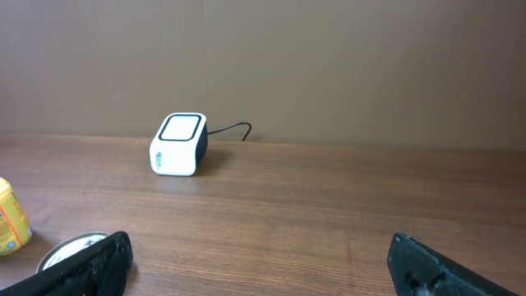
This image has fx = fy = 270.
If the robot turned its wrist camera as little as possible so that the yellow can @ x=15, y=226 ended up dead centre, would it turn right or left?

left

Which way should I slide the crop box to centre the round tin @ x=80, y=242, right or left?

left

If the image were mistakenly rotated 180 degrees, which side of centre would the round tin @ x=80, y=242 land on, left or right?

right

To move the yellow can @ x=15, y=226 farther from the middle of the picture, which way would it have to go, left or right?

left

